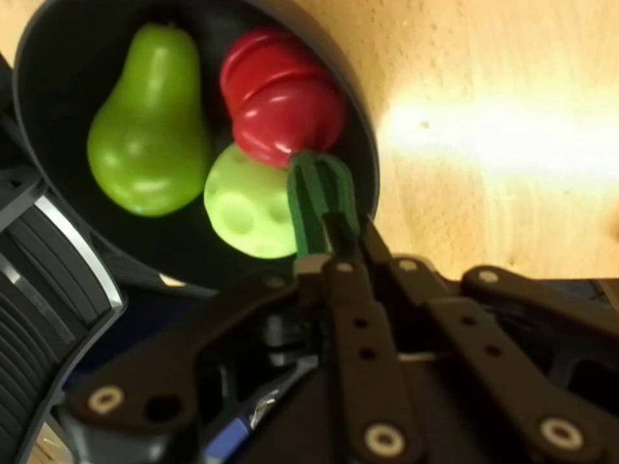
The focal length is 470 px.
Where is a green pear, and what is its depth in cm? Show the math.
Pixel: (149, 142)
Endpoints: (133, 38), (159, 216)
Size in pixels = sqrt((159 - 133)^2 + (216 - 38)^2) = 180 px
True size ≈ 8.4 cm
Distance from the camera = focal length * true size / size in pixels = 470 * 8.4 / 180 = 21.9 cm
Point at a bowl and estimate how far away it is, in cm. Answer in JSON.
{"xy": [81, 31], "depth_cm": 19.8}
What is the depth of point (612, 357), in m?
0.097
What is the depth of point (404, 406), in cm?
7.3
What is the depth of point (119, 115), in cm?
22.1
